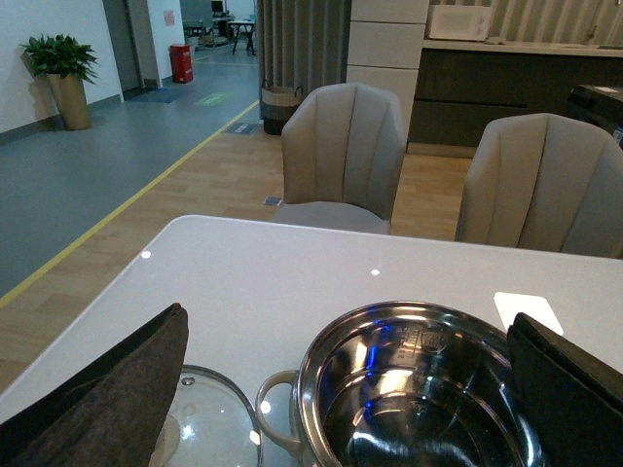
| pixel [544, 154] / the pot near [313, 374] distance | 111.0 cm |
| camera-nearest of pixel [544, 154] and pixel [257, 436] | pixel [257, 436] |
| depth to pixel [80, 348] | 54.9 cm |
